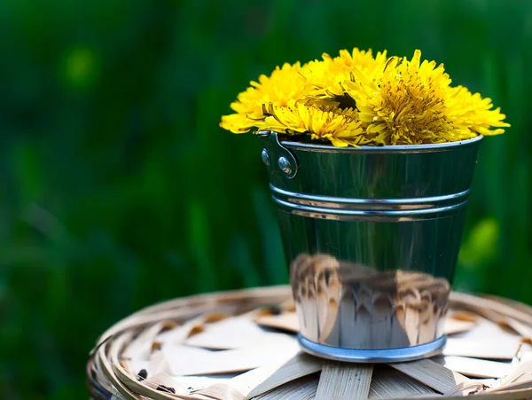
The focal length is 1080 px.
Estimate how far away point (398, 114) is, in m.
0.392
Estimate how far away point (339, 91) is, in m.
0.402
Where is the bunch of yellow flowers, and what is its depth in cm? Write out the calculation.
Position in the image: (363, 101)
Edges: (238, 98), (499, 109)
Span in pixels = √((499 − 238)² + (109 − 98)²) = 261 px
True span ≈ 9.7 cm
Distance from the camera = focal length × true span ÷ span in pixels = 1080 × 9.7 ÷ 261 = 40.1 cm
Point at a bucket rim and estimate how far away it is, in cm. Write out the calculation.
Position in the image: (382, 147)
Edges: (283, 145), (483, 137)
Span in pixels = √((483 − 283)² + (145 − 137)²) = 200 px
True span ≈ 7.4 cm
Distance from the camera = focal length × true span ÷ span in pixels = 1080 × 7.4 ÷ 200 = 40.0 cm
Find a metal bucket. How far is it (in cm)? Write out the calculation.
Position in the image: (371, 241)
Edges: (363, 147), (379, 360)
Span in pixels = √((379 − 363)² + (360 − 147)²) = 214 px
True span ≈ 8.2 cm
Distance from the camera = focal length × true span ÷ span in pixels = 1080 × 8.2 ÷ 214 = 41.4 cm
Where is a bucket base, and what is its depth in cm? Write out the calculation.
Position in the image: (372, 353)
Edges: (303, 349), (438, 351)
Span in pixels = √((438 − 303)² + (351 − 349)²) = 135 px
True span ≈ 5.3 cm
Distance from the camera = focal length × true span ÷ span in pixels = 1080 × 5.3 ÷ 135 = 42.4 cm
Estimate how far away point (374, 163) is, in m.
0.394
